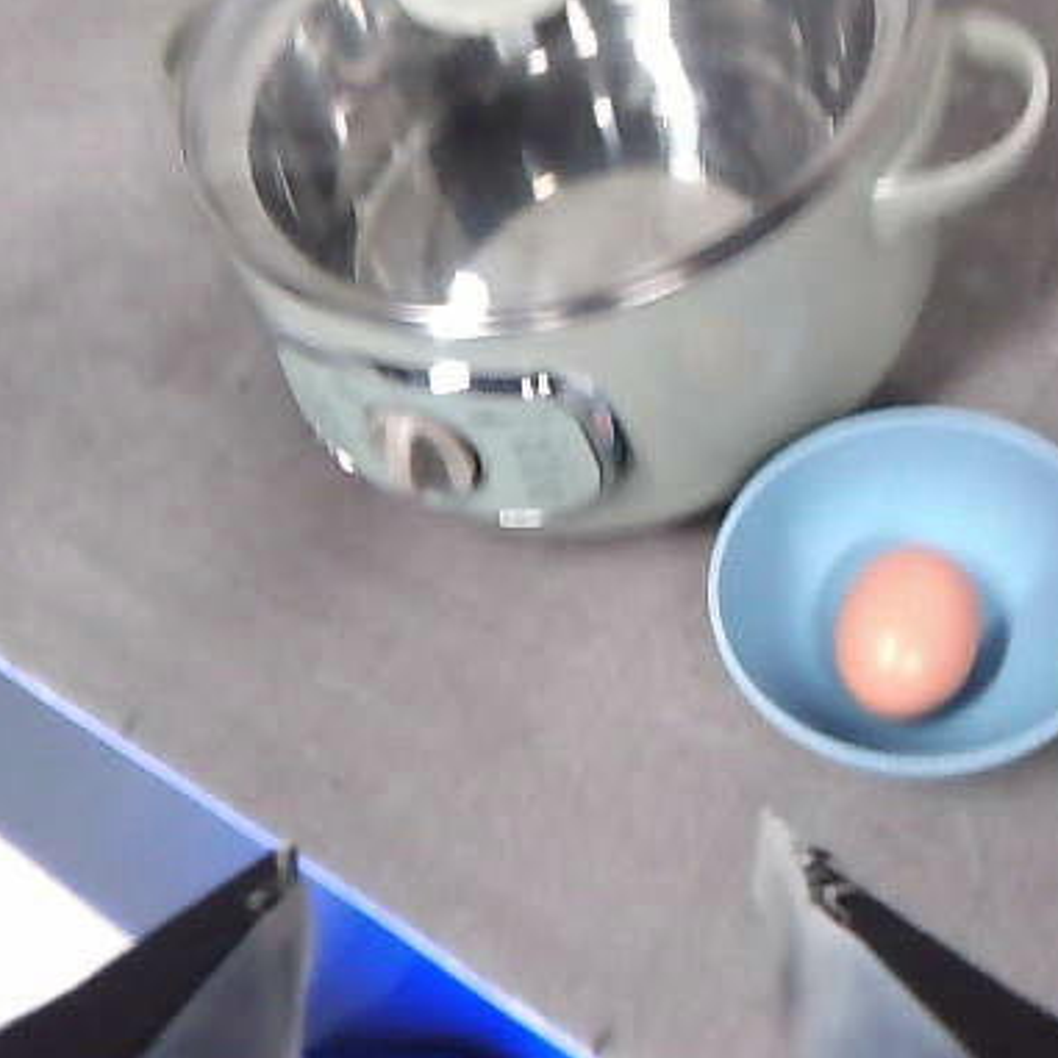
<question>For someone facing the camera, would it be right to tell them the steamer is on their left compared to the egg located at <912, 626>?
a) yes b) no</question>
<answer>b</answer>
<question>If the photo is rotated 180 degrees, on which side of the egg located at <912, 626> does the steamer appear, right or left?
a) right b) left</question>
<answer>a</answer>
<question>A horizontal line sweeps up the photo from the bottom edge. Which of the steamer or the egg located at <912, 626> does it touch first?
a) the steamer b) the egg</question>
<answer>b</answer>
